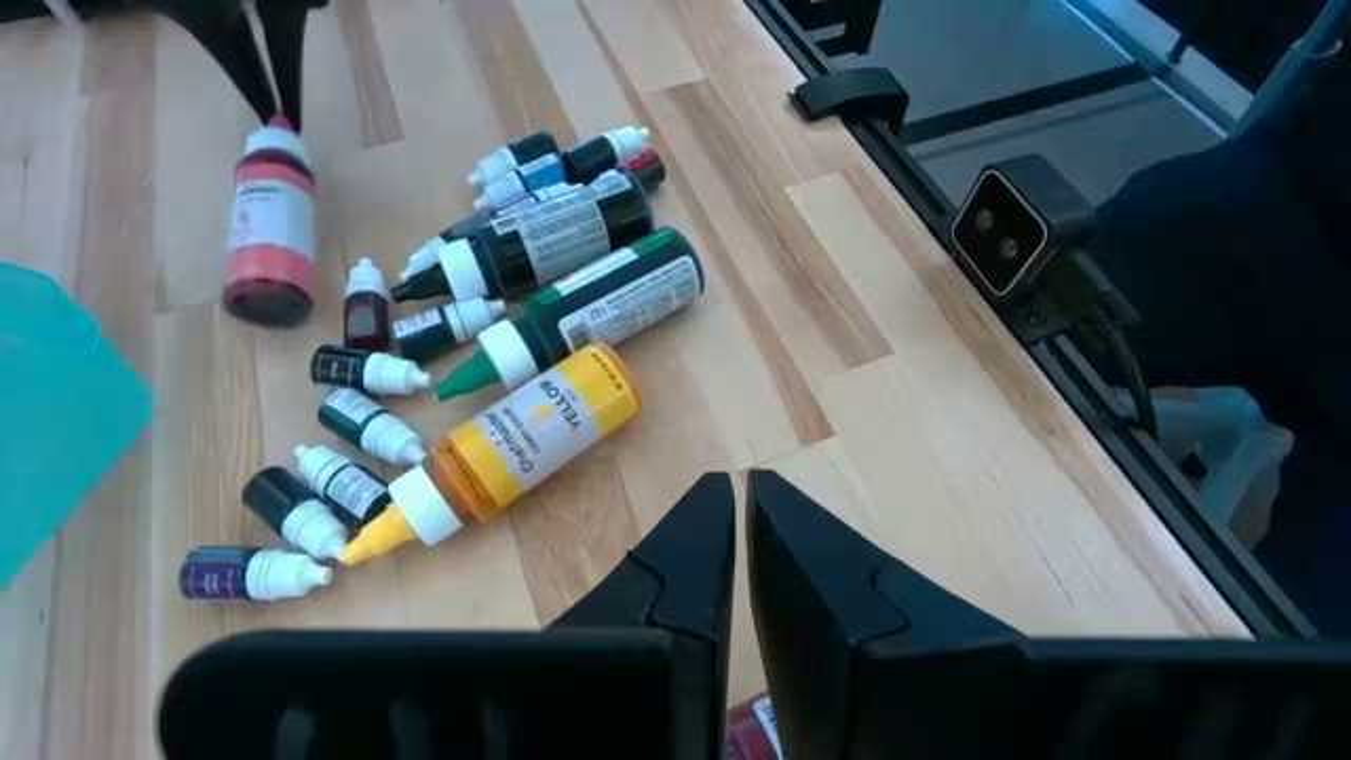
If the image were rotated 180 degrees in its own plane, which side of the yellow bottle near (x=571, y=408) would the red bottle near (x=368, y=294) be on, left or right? Right.
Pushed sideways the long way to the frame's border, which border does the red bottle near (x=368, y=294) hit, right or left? Right.
